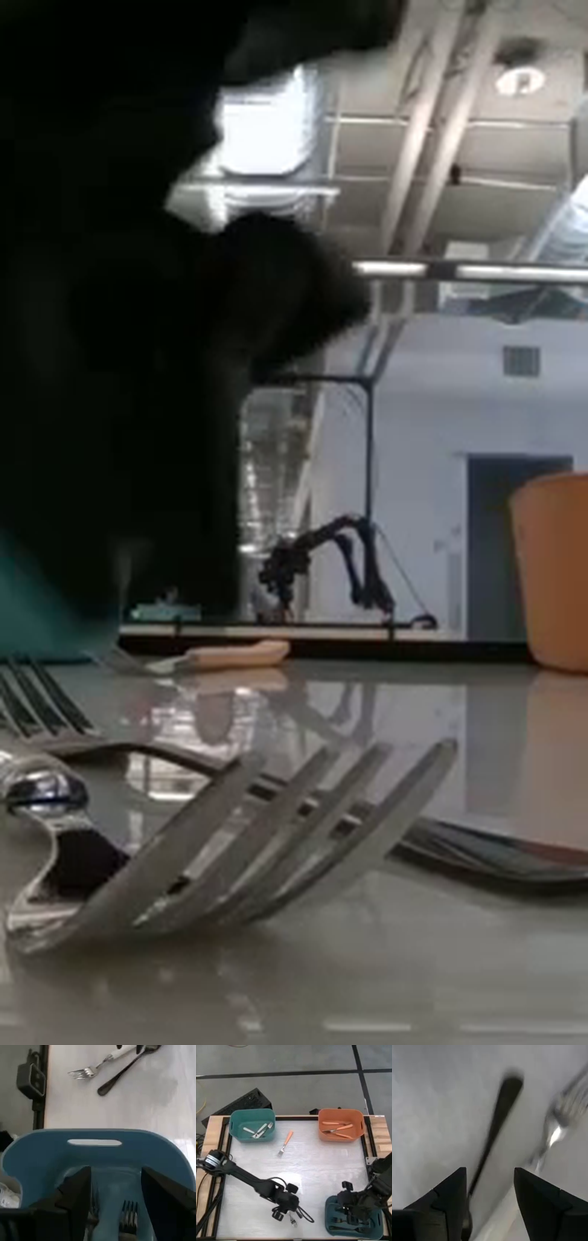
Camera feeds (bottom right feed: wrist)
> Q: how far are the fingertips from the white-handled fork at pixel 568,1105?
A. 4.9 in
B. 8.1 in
A
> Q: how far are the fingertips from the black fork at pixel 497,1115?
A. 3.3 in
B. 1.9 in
A
